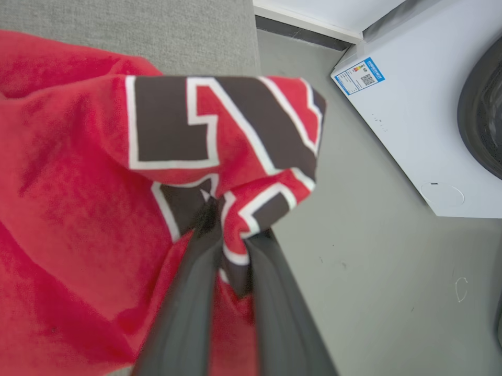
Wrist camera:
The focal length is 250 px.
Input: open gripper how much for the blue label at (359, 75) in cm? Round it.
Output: 7 cm
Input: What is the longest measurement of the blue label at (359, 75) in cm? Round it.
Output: 11 cm
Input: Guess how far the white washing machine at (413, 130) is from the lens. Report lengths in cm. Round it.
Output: 72 cm
